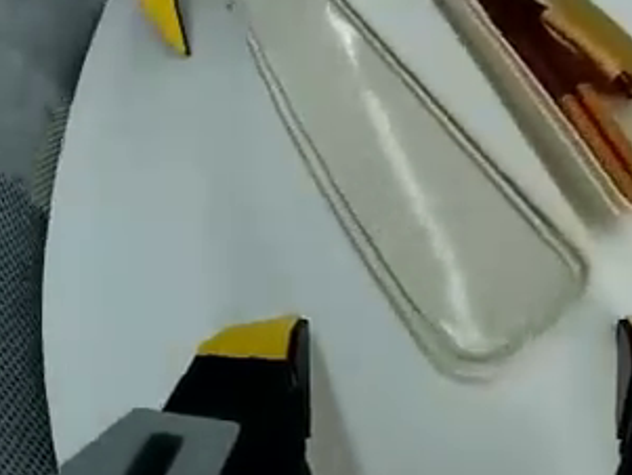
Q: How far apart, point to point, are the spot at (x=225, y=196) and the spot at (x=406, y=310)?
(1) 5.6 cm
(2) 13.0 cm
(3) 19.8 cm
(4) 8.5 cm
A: (4) 8.5 cm
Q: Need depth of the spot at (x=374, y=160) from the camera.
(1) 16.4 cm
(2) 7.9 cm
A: (1) 16.4 cm
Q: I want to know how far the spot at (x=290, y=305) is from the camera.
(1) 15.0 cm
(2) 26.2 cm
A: (1) 15.0 cm
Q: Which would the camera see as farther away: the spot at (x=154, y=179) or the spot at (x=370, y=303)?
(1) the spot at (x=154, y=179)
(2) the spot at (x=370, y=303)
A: (1) the spot at (x=154, y=179)
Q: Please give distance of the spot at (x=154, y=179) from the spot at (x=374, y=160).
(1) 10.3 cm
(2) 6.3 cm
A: (1) 10.3 cm
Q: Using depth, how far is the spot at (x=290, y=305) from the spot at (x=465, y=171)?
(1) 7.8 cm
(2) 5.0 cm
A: (1) 7.8 cm
